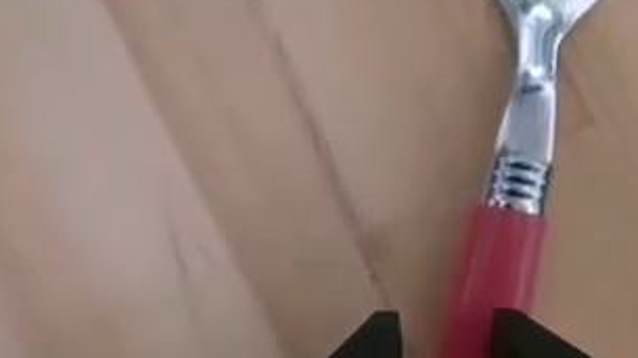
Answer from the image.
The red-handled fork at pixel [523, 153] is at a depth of 110mm.
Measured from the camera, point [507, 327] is 96mm away.
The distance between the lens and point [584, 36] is 120mm.
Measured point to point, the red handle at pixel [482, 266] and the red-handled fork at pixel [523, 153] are 20mm apart.
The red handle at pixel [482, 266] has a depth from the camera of 109mm.
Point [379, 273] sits 120mm from the camera.
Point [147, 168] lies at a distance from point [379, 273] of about 45mm.
